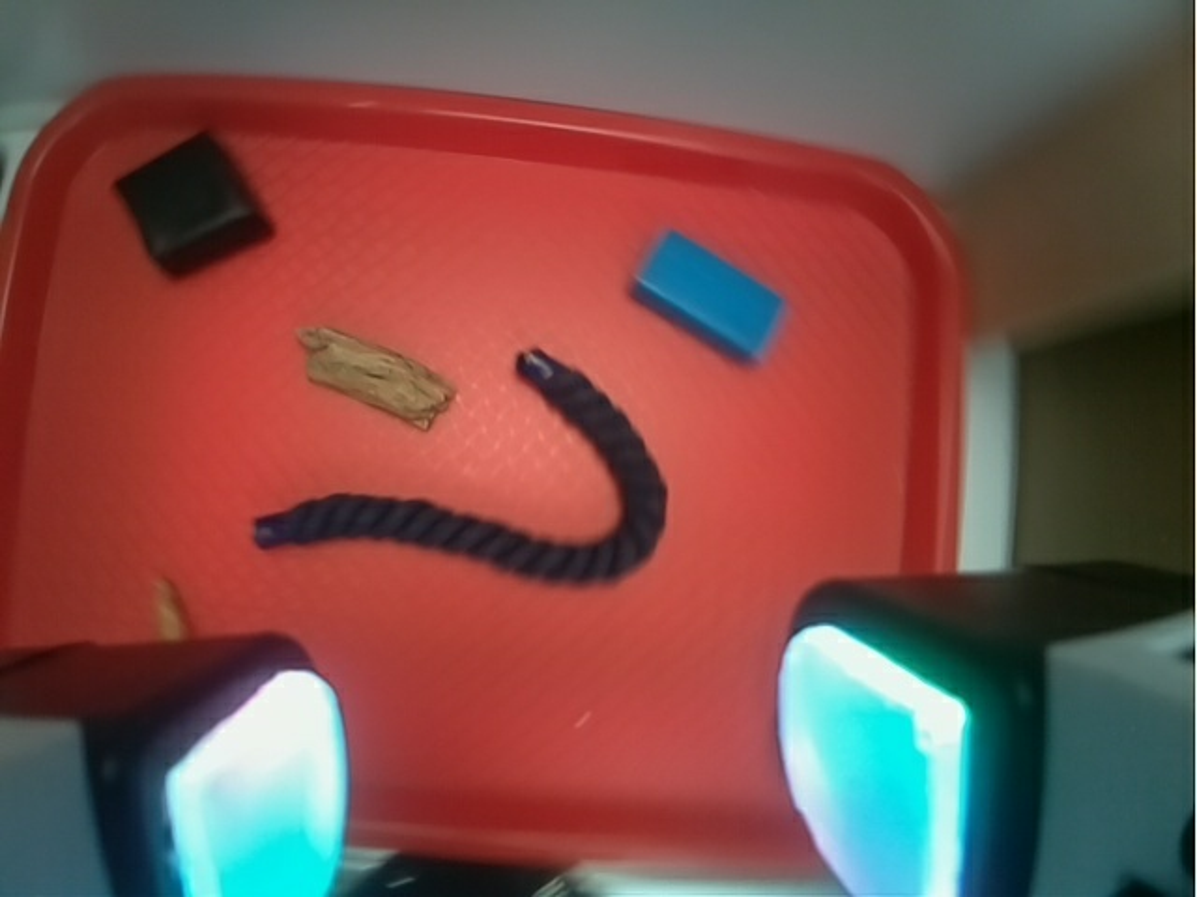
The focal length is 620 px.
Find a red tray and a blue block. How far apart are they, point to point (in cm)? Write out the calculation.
Red tray: pixel (533, 720), depth ~ 25.2 cm
Blue block: pixel (687, 284), depth ~ 25.6 cm
Offset in the image plane ~ 19.1 cm
Depth offset = 25.6 - 25.2 = 0.4 cm
Straight-line distance = sqrt(offset in the image plane**2 + depth offset**2) = sqrt(19.1**2 + 0.4**2) = 19.1 cm
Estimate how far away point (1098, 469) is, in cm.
24.3
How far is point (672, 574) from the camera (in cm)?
26.1
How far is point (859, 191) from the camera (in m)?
0.270
